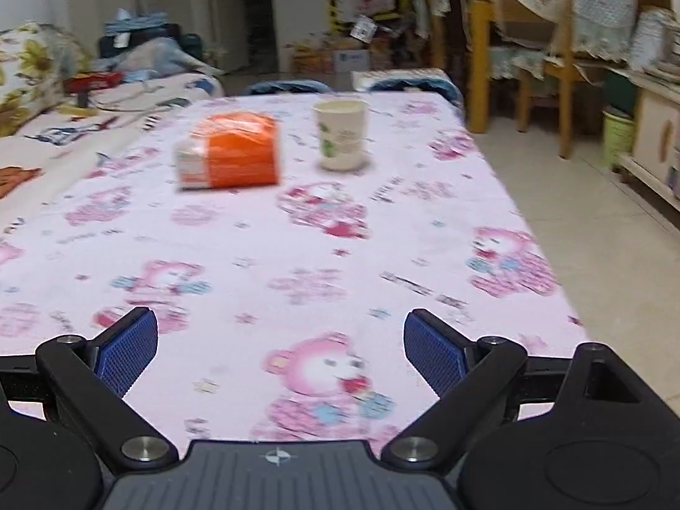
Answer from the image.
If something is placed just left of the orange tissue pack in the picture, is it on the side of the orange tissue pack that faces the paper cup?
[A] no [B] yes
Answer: [A] no
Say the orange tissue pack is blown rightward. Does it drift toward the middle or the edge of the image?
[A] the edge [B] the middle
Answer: [B] the middle
